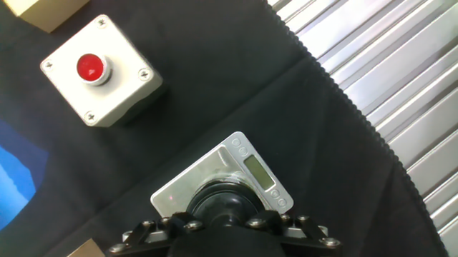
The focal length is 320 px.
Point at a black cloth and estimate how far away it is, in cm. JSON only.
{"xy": [252, 86], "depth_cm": 37.5}
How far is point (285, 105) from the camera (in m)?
0.374
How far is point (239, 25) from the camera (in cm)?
37.6
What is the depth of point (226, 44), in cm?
37.5
